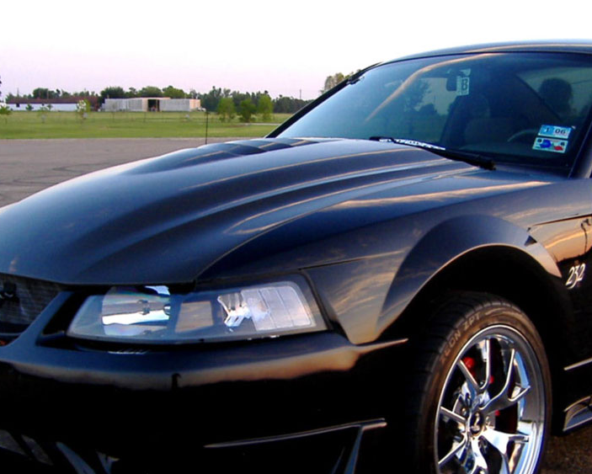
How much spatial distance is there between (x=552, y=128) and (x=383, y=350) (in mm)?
1335

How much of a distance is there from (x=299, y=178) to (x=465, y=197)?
0.52m

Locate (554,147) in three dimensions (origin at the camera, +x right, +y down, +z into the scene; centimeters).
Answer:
(90, -31, 314)

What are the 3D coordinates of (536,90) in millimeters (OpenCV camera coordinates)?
(903, -552, 3398)

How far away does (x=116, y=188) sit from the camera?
9.60 feet

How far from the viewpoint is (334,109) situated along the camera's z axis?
3990mm

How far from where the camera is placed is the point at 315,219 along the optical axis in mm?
2426

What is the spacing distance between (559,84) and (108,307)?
1.98 meters

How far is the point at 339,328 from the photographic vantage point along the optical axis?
2.26 m

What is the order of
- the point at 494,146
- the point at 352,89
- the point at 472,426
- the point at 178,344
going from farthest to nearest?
the point at 352,89 → the point at 494,146 → the point at 472,426 → the point at 178,344

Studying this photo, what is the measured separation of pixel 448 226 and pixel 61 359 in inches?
42.7

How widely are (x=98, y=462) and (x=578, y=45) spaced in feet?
8.15

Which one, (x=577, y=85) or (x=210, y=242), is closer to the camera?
(x=210, y=242)

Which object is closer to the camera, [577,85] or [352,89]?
[577,85]

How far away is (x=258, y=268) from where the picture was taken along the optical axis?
223 centimetres

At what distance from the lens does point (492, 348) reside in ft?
8.71

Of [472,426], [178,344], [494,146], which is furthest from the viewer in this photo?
[494,146]

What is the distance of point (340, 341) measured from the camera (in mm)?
2245

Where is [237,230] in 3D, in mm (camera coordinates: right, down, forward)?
(-152, -17, 2385)

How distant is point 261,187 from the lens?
2.76 m

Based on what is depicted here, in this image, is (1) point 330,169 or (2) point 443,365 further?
(1) point 330,169

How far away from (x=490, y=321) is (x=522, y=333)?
18cm

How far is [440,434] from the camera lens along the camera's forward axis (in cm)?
255
